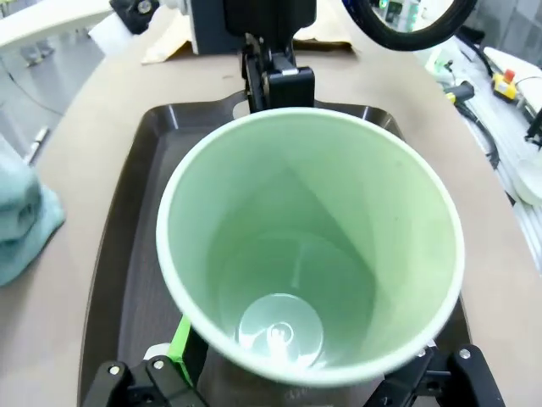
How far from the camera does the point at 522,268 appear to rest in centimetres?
25.6

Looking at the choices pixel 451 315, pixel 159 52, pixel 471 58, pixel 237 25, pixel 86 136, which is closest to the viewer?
pixel 237 25

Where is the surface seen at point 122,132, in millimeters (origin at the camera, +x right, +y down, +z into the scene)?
(-182, -93, 339)

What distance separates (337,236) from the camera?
0.473 ft

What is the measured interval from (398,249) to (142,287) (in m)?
0.198

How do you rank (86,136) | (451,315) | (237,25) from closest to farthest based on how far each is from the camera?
1. (237,25)
2. (451,315)
3. (86,136)

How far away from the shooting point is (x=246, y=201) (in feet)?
0.437

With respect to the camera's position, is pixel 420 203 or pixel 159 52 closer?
pixel 420 203

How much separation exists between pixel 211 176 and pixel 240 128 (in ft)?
0.067

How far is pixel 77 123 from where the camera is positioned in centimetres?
35.0

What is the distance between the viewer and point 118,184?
0.255 m

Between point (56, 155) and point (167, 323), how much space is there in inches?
10.36

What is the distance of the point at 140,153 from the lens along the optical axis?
11.48 inches

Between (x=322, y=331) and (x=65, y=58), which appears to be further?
(x=65, y=58)

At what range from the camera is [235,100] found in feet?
1.089

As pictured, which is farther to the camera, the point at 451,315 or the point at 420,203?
the point at 451,315

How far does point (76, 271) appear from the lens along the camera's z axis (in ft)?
0.767

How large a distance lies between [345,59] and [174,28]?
34.5cm

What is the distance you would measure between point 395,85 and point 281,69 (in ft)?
1.141

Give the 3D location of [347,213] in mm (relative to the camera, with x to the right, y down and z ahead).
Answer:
(33, 2, 132)

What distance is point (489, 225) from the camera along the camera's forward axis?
287mm

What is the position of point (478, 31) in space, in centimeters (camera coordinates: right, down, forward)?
(153.7, -131.0, 164.2)

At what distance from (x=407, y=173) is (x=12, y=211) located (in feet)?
0.924
